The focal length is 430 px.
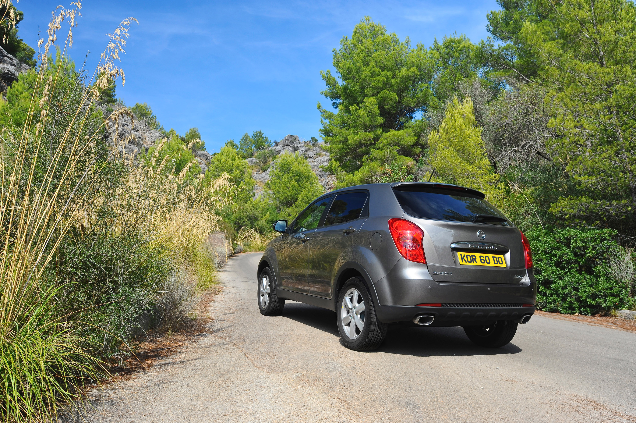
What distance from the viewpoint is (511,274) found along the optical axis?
4.60 metres

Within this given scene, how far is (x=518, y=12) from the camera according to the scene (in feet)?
82.7

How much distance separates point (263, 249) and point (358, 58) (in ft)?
56.0

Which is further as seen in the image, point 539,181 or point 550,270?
point 539,181

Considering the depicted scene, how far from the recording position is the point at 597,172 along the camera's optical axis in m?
9.77

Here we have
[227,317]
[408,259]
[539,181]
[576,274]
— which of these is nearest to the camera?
[408,259]

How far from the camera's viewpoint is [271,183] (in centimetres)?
4475

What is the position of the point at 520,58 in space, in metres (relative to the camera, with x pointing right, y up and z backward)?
(10.65, 8.04, -22.62)

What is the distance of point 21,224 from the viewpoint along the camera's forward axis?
339cm

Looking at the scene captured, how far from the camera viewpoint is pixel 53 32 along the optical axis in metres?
3.80

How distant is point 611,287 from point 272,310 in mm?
6582

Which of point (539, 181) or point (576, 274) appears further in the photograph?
point (539, 181)

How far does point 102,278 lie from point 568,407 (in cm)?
418

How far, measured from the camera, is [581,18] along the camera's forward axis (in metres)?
10.9

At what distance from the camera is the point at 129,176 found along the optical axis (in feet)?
20.7

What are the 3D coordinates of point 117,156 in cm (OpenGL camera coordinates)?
(-234, 64, -501)

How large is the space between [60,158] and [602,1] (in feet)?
41.7

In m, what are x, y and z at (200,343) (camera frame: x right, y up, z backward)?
(-1.42, -1.60, -5.22)

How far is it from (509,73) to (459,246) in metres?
21.9

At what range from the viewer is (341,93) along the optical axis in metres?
35.9

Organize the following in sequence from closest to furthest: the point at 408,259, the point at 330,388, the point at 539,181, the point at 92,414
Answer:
the point at 92,414 → the point at 330,388 → the point at 408,259 → the point at 539,181

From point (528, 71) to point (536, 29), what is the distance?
5.12 m

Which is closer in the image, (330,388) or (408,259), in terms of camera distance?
(330,388)
